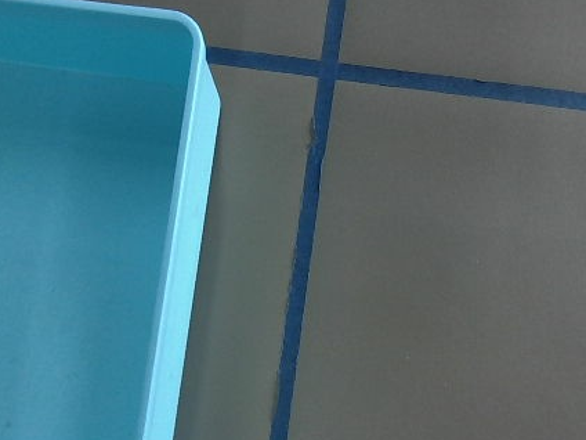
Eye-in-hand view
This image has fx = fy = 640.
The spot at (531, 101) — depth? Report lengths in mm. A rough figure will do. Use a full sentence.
Relative to the camera, the spot at (531, 101) sits at a depth of 374 millimetres.
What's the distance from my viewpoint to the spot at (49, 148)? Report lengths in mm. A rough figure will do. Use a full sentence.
Judging by eye, the spot at (49, 148) is 385 millimetres from the camera.
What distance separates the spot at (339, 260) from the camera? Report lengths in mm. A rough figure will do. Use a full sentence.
The scene depth at the spot at (339, 260) is 377 millimetres.
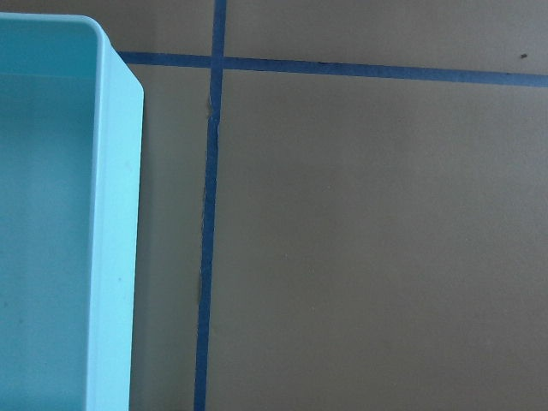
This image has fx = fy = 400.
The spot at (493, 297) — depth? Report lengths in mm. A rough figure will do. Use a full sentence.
Relative to the camera, the spot at (493, 297) sits at a depth of 349 millimetres.
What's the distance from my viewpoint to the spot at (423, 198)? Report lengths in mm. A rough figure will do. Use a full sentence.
Judging by eye, the spot at (423, 198) is 346 millimetres from the camera.
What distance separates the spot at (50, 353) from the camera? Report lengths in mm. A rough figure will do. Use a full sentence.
The scene depth at the spot at (50, 353) is 341 millimetres.
